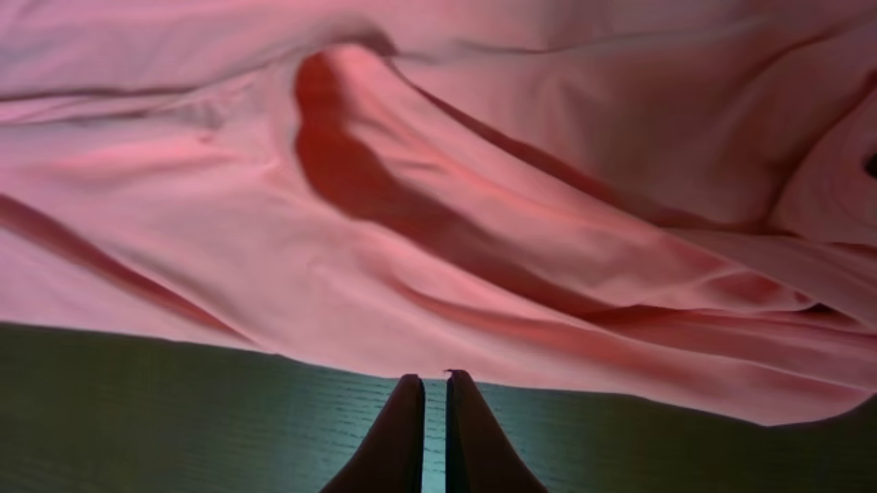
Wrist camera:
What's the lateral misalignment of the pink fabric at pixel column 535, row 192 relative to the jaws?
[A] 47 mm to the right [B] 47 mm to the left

[A] 47 mm to the right

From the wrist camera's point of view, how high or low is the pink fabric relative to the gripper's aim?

7 mm up

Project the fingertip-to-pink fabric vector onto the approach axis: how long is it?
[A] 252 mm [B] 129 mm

[B] 129 mm

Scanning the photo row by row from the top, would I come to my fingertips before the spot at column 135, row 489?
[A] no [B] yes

[B] yes

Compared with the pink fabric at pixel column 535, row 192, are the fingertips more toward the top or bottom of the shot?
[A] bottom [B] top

[A] bottom

